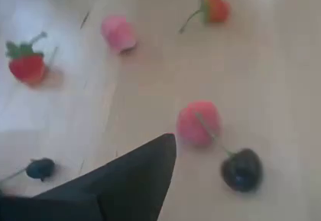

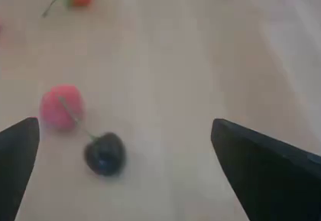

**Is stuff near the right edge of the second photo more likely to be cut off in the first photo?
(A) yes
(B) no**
A

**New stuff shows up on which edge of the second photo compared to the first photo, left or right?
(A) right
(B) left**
A

